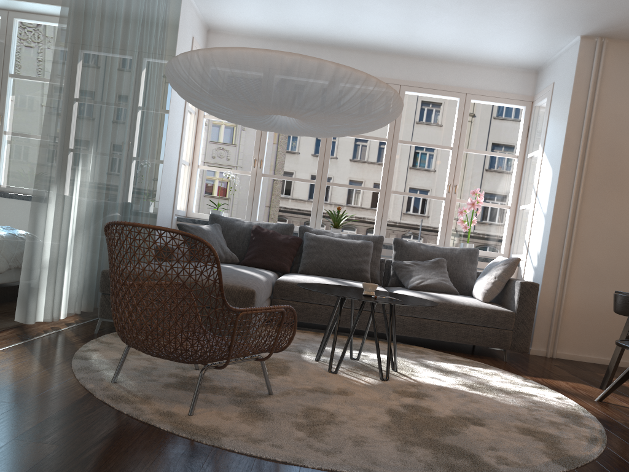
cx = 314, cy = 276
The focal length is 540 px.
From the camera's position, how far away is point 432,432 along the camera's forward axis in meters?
2.29

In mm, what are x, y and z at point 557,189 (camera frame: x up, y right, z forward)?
(763, 2124, 4749)

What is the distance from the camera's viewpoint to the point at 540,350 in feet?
15.8

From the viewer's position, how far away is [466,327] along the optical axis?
14.0ft

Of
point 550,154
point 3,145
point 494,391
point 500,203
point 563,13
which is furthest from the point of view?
point 500,203

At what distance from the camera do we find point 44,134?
2840 mm

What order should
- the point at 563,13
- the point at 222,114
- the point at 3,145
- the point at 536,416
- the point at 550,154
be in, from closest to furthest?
the point at 3,145 < the point at 536,416 < the point at 222,114 < the point at 563,13 < the point at 550,154

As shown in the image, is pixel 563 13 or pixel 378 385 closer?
pixel 378 385

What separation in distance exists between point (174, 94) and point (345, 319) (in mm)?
2541

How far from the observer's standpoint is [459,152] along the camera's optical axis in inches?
224

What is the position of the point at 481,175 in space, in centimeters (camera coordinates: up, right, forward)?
(997, 1641, 5344)

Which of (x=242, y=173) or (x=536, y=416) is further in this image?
(x=242, y=173)

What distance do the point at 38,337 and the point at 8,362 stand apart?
0.57 metres

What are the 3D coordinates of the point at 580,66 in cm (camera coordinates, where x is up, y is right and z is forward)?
(182, 230, 468)

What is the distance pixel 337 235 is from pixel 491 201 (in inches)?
2019

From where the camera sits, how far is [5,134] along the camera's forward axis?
2514mm

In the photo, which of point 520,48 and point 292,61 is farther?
point 520,48

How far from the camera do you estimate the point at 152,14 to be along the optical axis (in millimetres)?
4108

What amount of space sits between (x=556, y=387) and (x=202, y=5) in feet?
14.6

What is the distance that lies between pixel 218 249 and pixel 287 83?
2.27 m

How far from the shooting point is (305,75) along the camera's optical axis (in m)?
2.73

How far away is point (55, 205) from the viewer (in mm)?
3050

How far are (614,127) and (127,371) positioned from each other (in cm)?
444
